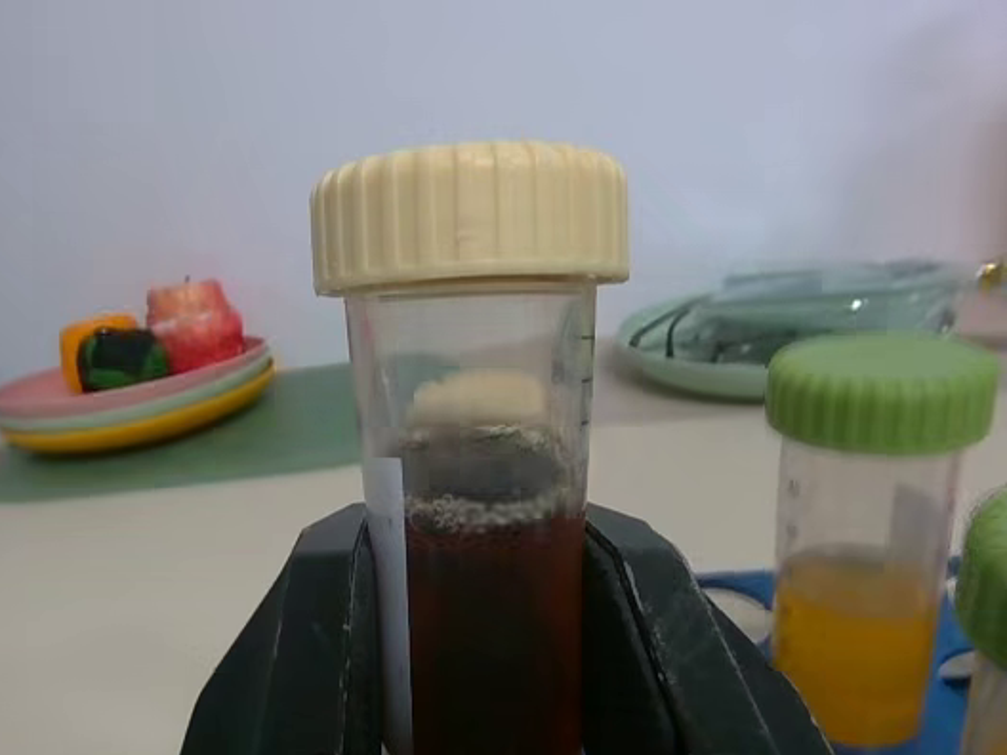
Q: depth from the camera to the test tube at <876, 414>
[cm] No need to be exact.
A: It's about 12 cm away.
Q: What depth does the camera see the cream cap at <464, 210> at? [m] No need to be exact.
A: Close to 0.07 m.
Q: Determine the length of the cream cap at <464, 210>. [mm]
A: My estimate is 32 mm.
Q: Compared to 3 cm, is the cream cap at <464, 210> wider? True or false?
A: false
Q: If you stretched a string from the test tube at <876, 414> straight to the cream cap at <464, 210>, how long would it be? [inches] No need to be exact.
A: Around 4 in, point to point.
